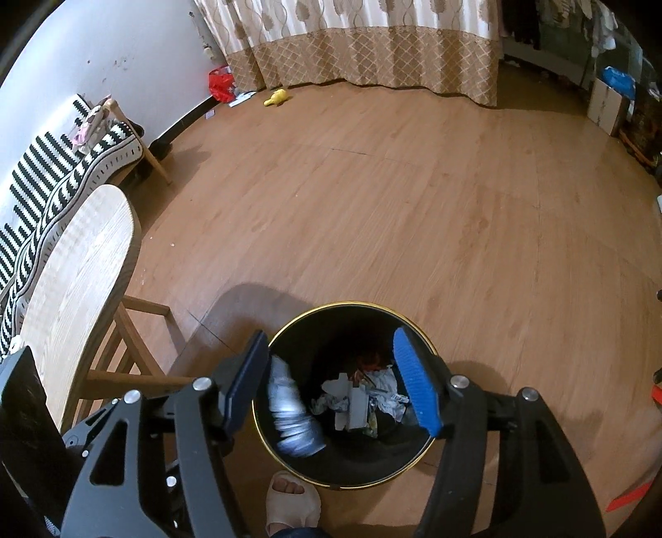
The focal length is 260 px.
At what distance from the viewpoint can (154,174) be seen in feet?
4.374

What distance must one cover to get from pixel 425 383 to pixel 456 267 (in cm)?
60.0

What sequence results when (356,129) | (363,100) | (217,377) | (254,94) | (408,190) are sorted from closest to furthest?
(217,377), (408,190), (356,129), (363,100), (254,94)

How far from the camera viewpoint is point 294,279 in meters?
0.683

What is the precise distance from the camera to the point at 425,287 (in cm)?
59.7

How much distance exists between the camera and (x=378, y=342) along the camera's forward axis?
43.3cm

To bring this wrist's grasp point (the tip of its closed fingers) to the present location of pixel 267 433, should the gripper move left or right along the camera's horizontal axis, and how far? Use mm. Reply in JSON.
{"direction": "left", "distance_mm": 86}

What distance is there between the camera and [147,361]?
396 mm

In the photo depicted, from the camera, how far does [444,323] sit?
54.3 cm

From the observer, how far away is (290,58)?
1277 mm

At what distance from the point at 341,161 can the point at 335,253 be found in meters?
0.421

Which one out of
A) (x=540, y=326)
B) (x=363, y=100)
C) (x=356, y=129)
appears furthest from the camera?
(x=363, y=100)

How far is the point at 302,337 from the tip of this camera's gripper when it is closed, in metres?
0.255

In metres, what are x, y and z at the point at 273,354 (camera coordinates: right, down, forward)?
(-0.081, 0.115, 0.331)

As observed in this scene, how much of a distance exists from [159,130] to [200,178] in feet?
3.481

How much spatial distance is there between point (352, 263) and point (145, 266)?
2.888ft

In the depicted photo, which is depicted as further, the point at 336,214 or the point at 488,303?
the point at 336,214

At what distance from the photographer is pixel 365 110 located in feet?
3.562

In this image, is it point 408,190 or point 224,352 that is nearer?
point 224,352

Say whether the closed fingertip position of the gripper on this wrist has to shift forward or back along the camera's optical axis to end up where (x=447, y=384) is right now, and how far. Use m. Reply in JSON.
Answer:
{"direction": "back", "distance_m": 0.055}

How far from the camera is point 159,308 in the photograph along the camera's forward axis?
0.689 meters

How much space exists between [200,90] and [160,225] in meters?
1.510

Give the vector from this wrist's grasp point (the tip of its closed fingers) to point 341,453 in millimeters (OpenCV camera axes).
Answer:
(15, 264, 209)

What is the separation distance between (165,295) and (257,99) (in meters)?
1.572

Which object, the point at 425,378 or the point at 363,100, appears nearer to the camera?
the point at 425,378

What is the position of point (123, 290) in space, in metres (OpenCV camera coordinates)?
(-0.224, 0.021, 0.204)

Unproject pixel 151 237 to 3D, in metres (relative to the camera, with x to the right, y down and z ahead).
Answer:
(-0.843, -0.155, 0.959)
